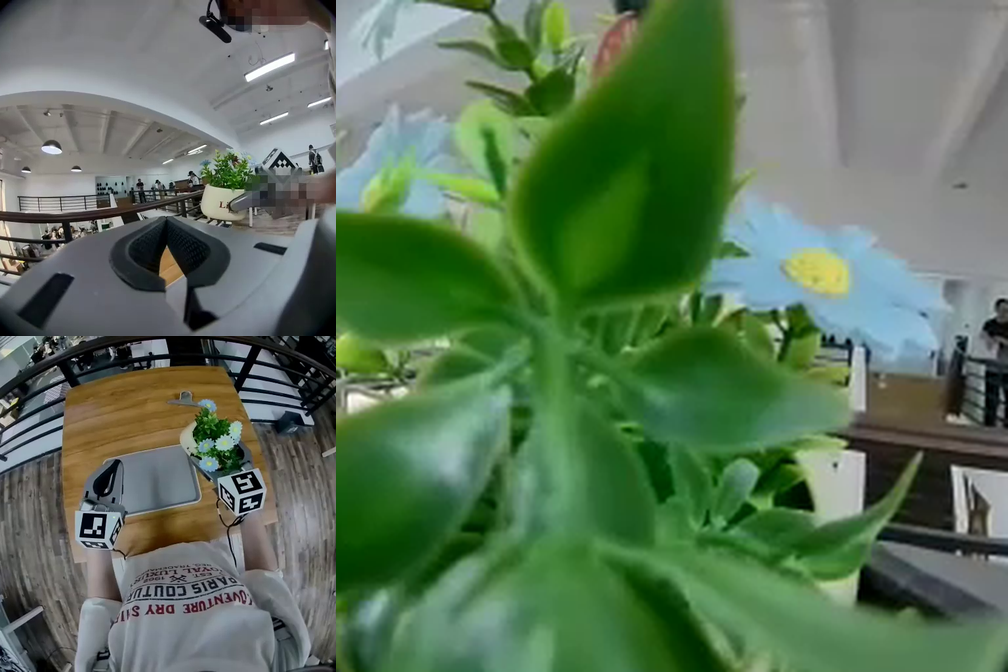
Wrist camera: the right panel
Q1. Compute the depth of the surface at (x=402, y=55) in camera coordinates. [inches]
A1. 51.7

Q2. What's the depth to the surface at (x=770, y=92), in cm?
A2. 419.4

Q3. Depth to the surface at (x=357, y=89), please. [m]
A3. 1.511

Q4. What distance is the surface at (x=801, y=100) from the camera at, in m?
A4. 4.277

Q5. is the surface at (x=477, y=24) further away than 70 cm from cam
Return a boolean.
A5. True

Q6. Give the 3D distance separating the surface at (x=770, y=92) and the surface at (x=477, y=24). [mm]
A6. 3760

